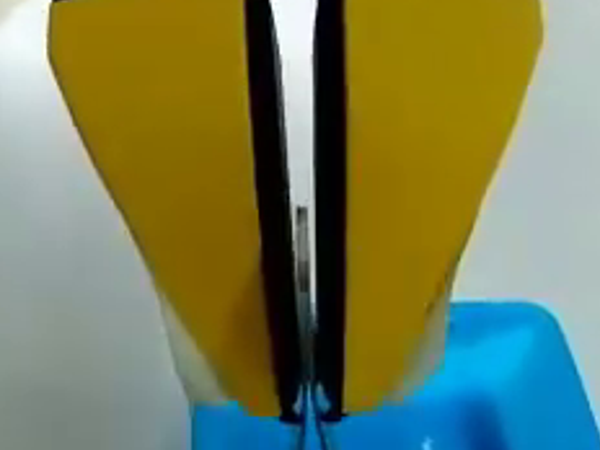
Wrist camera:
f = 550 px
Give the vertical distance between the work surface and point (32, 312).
It's 0.0 centimeters up.
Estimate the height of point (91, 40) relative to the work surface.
It's 16.7 centimeters up.
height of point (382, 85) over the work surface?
Its height is 16.4 centimeters.
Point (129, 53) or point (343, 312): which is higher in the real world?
Point (129, 53) is higher.
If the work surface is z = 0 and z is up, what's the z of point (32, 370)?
Its height is 0.0 centimeters.
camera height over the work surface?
It's 18.8 centimeters up.
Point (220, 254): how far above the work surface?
It's 14.9 centimeters up.
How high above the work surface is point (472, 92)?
Its height is 16.4 centimeters.
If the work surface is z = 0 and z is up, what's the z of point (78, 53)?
It's 16.6 centimeters up.
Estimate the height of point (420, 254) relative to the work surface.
It's 15.0 centimeters up.
